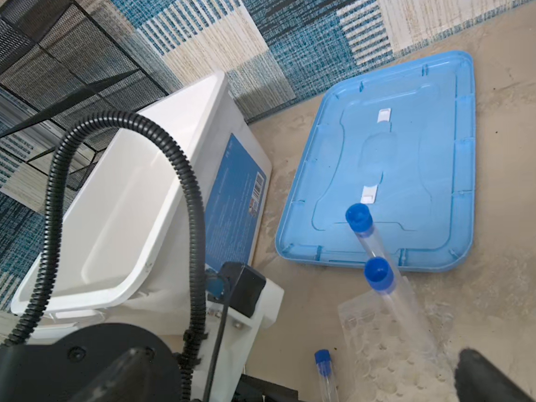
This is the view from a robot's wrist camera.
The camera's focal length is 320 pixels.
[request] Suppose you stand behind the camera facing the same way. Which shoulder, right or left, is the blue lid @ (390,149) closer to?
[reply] right
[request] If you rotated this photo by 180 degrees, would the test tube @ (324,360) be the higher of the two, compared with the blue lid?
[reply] yes
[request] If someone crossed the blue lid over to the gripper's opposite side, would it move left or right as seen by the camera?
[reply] left
